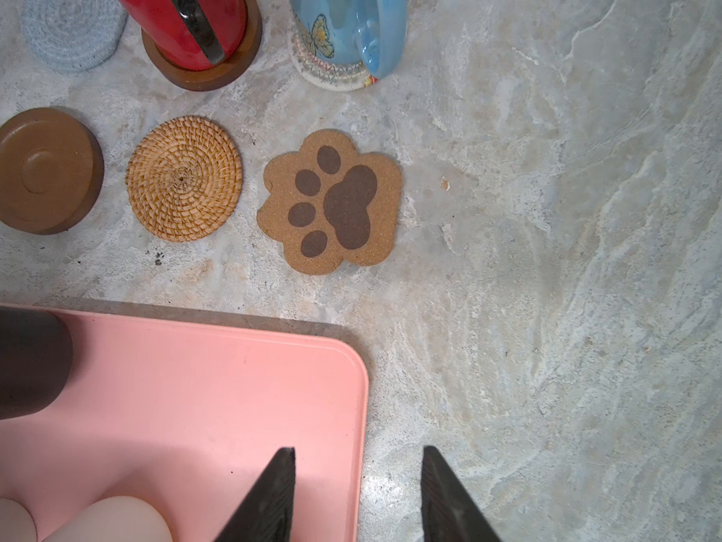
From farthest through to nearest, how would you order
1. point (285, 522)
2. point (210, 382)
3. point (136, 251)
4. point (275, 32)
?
1. point (275, 32)
2. point (136, 251)
3. point (210, 382)
4. point (285, 522)

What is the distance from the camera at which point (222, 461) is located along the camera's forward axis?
24.2 centimetres

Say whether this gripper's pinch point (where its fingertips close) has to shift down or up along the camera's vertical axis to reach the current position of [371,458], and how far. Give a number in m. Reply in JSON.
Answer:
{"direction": "down", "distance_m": 0.088}

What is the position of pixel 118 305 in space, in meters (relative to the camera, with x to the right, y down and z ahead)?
(-0.219, 0.029, 0.266)

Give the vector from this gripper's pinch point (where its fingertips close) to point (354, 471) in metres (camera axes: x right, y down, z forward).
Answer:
(-0.001, 0.095, 0.145)

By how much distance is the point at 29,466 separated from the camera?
248 mm

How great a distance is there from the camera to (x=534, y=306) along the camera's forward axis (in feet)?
0.830

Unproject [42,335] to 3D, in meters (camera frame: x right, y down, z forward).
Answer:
(-0.250, 0.047, 0.227)

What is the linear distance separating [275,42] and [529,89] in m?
0.231

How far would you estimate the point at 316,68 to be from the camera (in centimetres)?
27.9

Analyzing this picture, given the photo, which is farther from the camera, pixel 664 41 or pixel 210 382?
pixel 664 41

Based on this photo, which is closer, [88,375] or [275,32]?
[88,375]

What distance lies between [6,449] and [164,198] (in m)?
0.252

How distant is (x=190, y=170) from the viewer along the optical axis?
0.274 meters

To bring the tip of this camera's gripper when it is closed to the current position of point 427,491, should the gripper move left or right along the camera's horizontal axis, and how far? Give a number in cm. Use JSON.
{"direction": "right", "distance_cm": 2.3}

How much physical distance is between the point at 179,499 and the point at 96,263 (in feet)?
0.686

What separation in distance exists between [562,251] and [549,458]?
15.5 cm

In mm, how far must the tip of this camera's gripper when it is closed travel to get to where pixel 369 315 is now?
167

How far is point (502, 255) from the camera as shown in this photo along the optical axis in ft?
0.850

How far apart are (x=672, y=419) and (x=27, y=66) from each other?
2.112 feet

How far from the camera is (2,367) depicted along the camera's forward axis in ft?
0.635

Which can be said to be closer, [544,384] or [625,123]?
[544,384]

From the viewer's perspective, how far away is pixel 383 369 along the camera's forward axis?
0.250 metres

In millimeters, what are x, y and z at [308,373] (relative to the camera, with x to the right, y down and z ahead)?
(-44, 81, 249)

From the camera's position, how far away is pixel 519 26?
0.285 m

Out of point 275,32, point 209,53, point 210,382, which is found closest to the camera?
point 209,53

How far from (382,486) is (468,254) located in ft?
0.627
